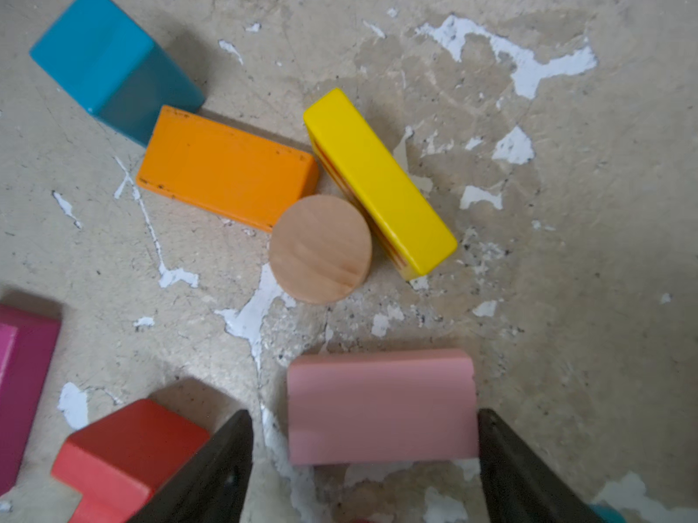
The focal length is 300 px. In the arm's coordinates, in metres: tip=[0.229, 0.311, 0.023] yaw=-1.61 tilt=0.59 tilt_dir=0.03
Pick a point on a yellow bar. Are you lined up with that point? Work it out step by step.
Yellow bar: pixel (380, 181)
Going straight down, the gripper lands at: (359, 427)
Gap right in the image ≈ 0.007 m
Gap up in the image ≈ 0.071 m
Image right, in the arm's axes = (cos(yaw), sin(yaw)) = (cos(-1.61), sin(-1.61)) = (-0.039, -0.999)
Image up, in the arm's axes = (-sin(yaw), cos(yaw)) = (0.999, -0.039)
Move = gap right × image right + gap up × image up = 0.007 × (-0.039, -0.999) + 0.071 × (0.999, -0.039) = (0.071, -0.010) m
Target = tip + move = (0.229, 0.311) + (0.071, -0.010) = (0.300, 0.301) m
Length of the move = √(0.071² + (-0.010)²) = 0.072 m
Lined up (within 0.02 m)? 0.072 ≥ 0.02, so no
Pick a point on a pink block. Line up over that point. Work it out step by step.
Pink block: pixel (380, 403)
Going straight down, the gripper lands at: (359, 427)
Gap right in the image ≈ 0.007 m
Gap up in the image ≈ 0.007 m
Image right, in the arm's axes = (cos(yaw), sin(yaw)) = (cos(-1.61), sin(-1.61)) = (-0.039, -0.999)
Image up, in the arm's axes = (-sin(yaw), cos(yaw)) = (0.999, -0.039)
Move = gap right × image right + gap up × image up = 0.007 × (-0.039, -0.999) + 0.007 × (0.999, -0.039) = (0.007, -0.007) m
Target = tip + move = (0.229, 0.311) + (0.007, -0.007) = (0.236, 0.304) m
Length of the move = √(0.007² + (-0.007)²) = 0.010 m
Lined up already (within 0.02 m)? 0.010 < 0.02, so yes
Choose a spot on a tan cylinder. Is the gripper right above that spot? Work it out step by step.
Tan cylinder: pixel (321, 249)
Going straight down, the gripper lands at: (359, 427)
Gap right in the image ≈ -0.010 m
Gap up in the image ≈ 0.053 m
Image right, in the arm's axes = (cos(yaw), sin(yaw)) = (cos(-1.61), sin(-1.61)) = (-0.039, -0.999)
Image up, in the arm's axes = (-sin(yaw), cos(yaw)) = (0.999, -0.039)
Move = gap right × image right + gap up × image up = -0.010 × (-0.039, -0.999) + 0.053 × (0.999, -0.039) = (0.053, 0.008) m
Target = tip + move = (0.229, 0.311) + (0.053, 0.008) = (0.282, 0.319) m
Length of the move = √(0.053² + 0.008²) = 0.054 m
Lined up (within 0.02 m)? 0.054 ≥ 0.02, so no
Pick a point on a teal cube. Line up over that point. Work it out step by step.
Teal cube: pixel (98, 59)
Going straight down, the gripper lands at: (359, 427)
Gap right in the image ≈ -0.079 m
Gap up in the image ≈ 0.108 m
Image right, in the arm's axes = (cos(yaw), sin(yaw)) = (cos(-1.61), sin(-1.61)) = (-0.039, -0.999)
Image up, in the arm's axes = (-sin(yaw), cos(yaw)) = (0.999, -0.039)
Move = gap right × image right + gap up × image up = -0.079 × (-0.039, -0.999) + 0.108 × (0.999, -0.039) = (0.111, 0.075) m
Target = tip + move = (0.229, 0.311) + (0.111, 0.075) = (0.340, 0.386) m
Length of the move = √(0.111² + 0.075²) = 0.134 m
Lined up already (within 0.02 m)? 0.134 ≥ 0.02, so no
